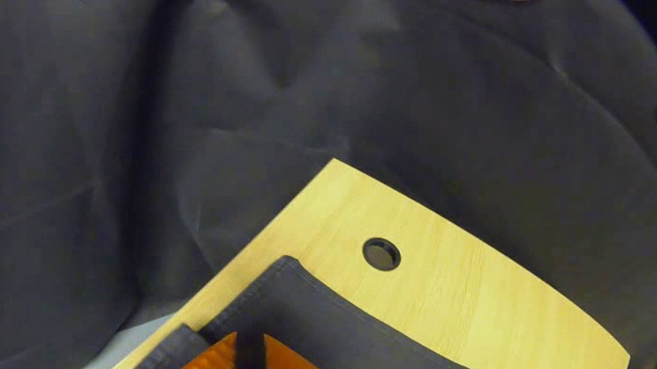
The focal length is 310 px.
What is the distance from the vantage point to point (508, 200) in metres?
0.458

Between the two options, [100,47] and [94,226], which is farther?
[94,226]

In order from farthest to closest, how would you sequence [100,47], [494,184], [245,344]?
[494,184] > [100,47] > [245,344]

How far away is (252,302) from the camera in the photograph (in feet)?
0.888

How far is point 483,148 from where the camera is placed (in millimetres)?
444

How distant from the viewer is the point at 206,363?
0.095 metres

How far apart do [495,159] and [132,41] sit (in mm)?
637

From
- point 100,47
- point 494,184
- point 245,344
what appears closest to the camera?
point 245,344

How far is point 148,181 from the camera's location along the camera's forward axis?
58.0 cm

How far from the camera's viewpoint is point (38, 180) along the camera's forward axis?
1.034 feet

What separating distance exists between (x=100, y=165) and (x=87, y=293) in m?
0.376

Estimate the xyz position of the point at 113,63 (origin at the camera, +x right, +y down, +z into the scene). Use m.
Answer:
(-0.333, -0.244, 0.367)

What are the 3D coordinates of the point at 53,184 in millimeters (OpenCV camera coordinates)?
(-448, -15, 345)

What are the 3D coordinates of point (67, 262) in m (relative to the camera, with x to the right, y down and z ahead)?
(-0.516, 0.171, 0.416)

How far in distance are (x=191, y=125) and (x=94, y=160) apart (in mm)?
224

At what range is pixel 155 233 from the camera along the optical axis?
66.6 centimetres

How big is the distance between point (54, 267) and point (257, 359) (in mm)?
582

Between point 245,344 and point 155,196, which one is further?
point 155,196

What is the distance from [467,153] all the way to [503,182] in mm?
82

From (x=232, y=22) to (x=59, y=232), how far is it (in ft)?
1.839

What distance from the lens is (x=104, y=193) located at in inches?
18.14

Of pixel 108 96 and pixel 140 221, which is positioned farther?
pixel 140 221

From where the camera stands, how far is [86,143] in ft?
1.258
